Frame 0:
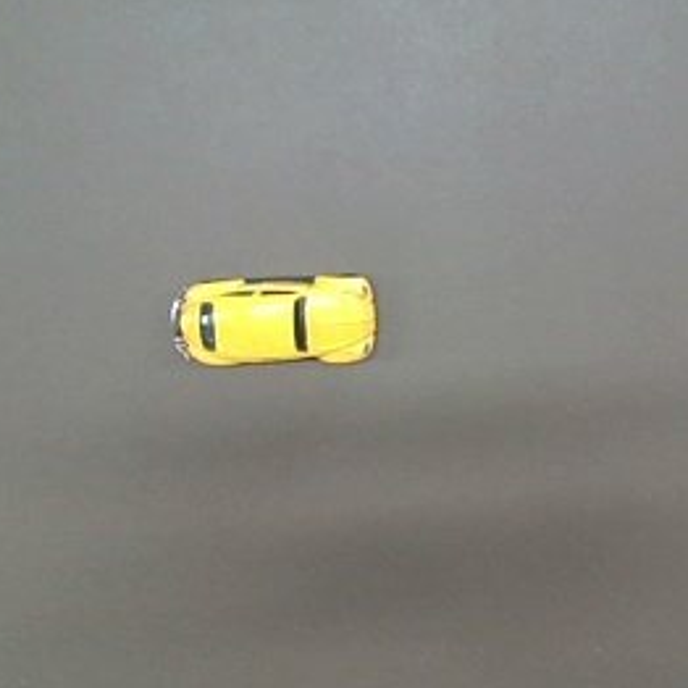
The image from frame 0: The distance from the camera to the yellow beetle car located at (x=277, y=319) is twenty-one inches.
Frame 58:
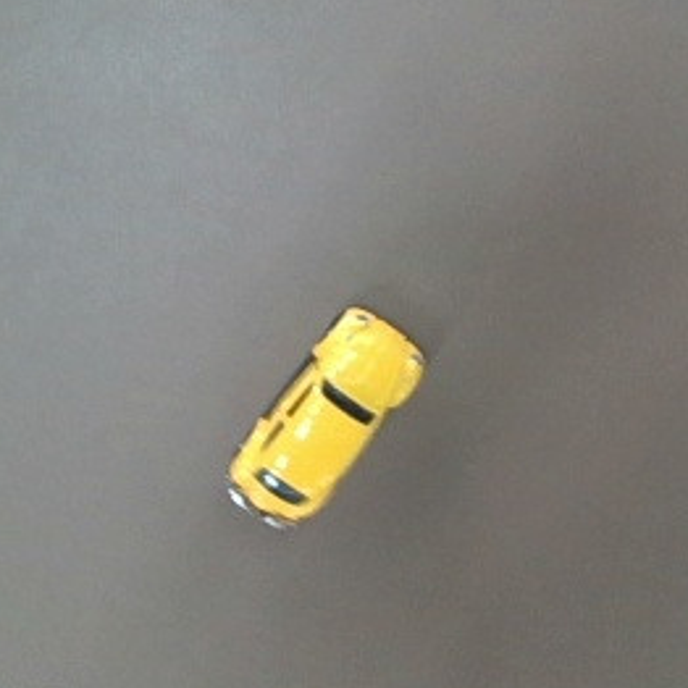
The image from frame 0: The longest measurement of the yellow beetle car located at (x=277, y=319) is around four inches.
